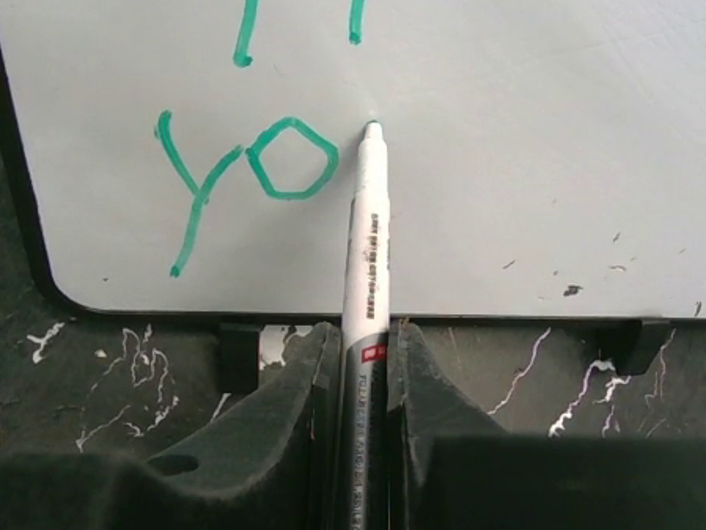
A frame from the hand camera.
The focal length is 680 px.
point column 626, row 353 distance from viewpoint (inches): 11
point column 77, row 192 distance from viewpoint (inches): 8
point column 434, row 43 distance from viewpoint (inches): 7
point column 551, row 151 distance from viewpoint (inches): 8
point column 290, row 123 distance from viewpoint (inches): 7
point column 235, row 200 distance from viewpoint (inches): 8
